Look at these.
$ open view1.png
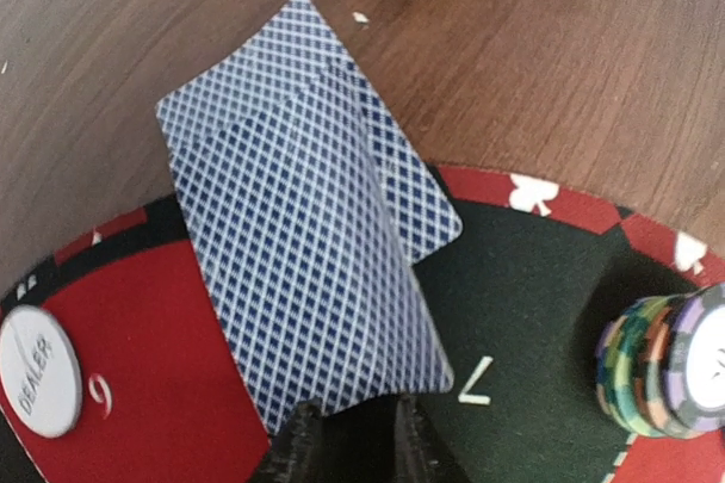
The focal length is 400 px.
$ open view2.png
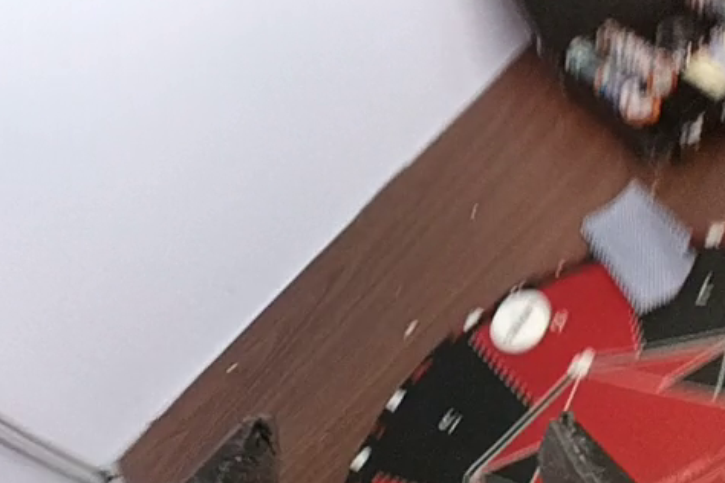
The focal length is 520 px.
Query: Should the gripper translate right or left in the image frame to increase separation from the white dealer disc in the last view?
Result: left
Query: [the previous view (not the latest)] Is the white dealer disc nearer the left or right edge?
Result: left
